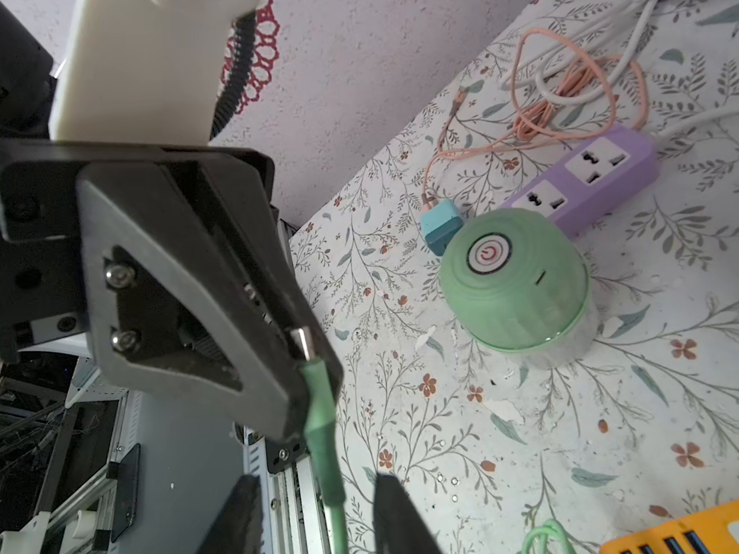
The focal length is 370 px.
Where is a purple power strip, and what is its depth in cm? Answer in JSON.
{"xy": [612, 165], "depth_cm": 29.7}
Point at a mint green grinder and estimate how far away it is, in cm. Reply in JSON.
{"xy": [512, 265], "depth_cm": 23.1}
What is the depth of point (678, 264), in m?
0.267
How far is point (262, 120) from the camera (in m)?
0.591
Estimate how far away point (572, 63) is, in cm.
36.8
